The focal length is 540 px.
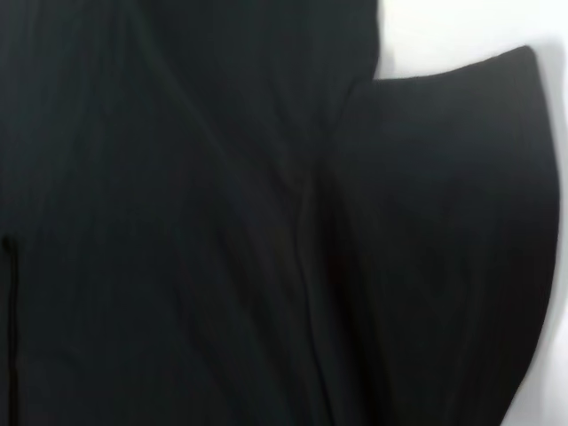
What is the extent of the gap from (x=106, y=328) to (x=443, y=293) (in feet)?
0.78

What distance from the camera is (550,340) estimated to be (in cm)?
19.6

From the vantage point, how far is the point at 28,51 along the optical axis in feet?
1.85

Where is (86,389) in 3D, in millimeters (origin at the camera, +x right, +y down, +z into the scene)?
(-135, 116, 362)

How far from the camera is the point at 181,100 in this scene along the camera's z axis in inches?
14.57

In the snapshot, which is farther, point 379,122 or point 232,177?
point 232,177

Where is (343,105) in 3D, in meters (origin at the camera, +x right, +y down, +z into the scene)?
(0.028, -0.056, 0.277)

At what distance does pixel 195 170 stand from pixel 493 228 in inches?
7.59

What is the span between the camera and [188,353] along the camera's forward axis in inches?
12.12

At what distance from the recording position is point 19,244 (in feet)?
1.55

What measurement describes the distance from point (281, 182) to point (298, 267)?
5.0 centimetres

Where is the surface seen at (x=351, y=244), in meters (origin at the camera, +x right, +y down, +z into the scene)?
(0.029, 0.014, 0.253)

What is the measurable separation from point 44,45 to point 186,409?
0.41 meters

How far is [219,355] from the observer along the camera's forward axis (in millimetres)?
292

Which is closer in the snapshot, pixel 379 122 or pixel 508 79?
pixel 508 79

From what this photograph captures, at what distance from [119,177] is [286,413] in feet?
0.73

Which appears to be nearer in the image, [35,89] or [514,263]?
[514,263]

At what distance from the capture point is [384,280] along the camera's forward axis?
0.24m

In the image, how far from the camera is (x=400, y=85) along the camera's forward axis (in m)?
0.26

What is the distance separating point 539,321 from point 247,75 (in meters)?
0.22

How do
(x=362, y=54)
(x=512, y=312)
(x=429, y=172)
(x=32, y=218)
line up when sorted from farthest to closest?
(x=32, y=218) → (x=362, y=54) → (x=429, y=172) → (x=512, y=312)

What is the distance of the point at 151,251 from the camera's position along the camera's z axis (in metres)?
0.35

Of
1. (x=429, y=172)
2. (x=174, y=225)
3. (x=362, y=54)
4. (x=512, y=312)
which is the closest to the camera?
(x=512, y=312)
